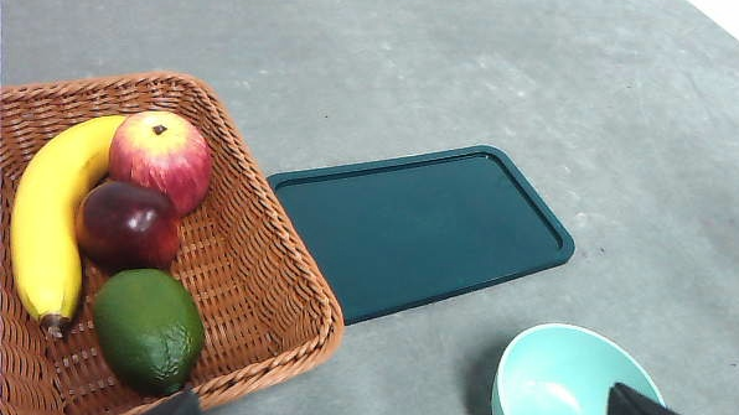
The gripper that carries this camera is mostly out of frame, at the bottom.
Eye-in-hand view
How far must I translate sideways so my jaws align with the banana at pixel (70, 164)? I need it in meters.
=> Left 0.235 m.
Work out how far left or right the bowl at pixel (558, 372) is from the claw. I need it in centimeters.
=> Right 11.5 cm.
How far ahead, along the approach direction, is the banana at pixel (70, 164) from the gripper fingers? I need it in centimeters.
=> 28.9 cm.
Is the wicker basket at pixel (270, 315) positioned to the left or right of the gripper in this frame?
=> Left.
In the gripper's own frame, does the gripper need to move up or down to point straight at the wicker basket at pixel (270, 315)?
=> Down.
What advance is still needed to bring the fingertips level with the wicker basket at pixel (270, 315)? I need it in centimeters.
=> 25.3 cm.
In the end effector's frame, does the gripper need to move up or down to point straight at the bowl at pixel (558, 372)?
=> Down.
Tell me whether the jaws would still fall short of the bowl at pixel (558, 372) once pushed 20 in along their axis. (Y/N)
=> N.
